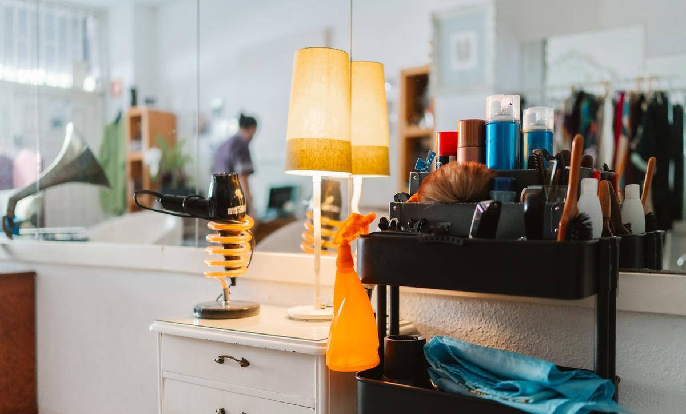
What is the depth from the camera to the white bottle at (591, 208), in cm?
96.5
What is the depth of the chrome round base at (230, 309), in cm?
142.2
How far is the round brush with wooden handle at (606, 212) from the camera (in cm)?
107.8
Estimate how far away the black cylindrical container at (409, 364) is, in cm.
110.9
